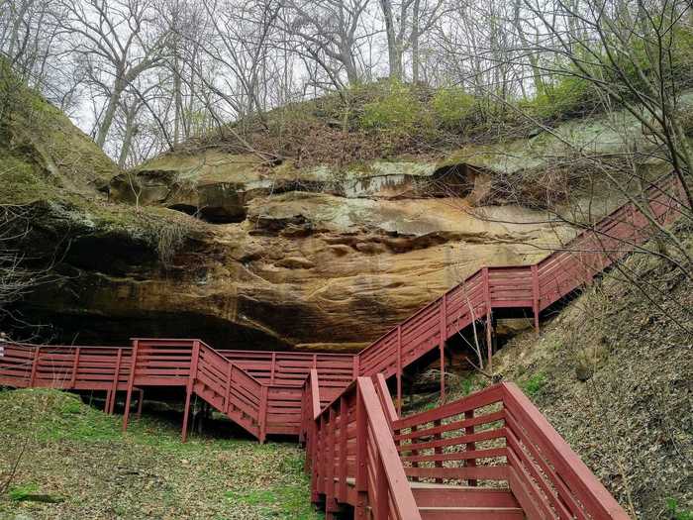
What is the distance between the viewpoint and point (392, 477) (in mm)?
2916

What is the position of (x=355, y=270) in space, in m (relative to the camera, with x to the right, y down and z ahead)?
(0.28, 0.32, 15.45)

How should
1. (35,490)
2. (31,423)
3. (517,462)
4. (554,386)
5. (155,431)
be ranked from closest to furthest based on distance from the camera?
(517,462)
(35,490)
(554,386)
(31,423)
(155,431)

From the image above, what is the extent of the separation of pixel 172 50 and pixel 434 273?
14.2m

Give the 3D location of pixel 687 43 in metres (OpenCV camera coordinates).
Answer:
(4.86, -3.09, 7.51)

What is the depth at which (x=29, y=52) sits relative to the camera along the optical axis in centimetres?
1403

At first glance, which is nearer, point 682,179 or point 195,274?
point 682,179

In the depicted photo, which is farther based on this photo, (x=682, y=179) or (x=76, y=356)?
(x=76, y=356)

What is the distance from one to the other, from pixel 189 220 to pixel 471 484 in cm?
1328

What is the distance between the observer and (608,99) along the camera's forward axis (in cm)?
665

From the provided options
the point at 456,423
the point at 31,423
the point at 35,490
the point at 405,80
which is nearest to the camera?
the point at 456,423

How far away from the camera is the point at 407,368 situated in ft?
45.8

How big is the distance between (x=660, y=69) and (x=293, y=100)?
2053 cm

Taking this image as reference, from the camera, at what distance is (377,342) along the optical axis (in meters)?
14.2

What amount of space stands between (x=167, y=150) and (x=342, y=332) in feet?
36.3

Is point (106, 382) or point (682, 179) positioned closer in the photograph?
point (682, 179)

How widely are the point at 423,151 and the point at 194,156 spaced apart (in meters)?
8.53

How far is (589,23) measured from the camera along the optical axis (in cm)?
440

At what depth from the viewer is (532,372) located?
10570 mm

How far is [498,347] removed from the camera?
47.5 feet

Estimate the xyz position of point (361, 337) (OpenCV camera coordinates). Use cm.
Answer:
(46, 233, 1592)

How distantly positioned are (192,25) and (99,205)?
10.0 meters

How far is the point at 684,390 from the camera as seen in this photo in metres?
6.06
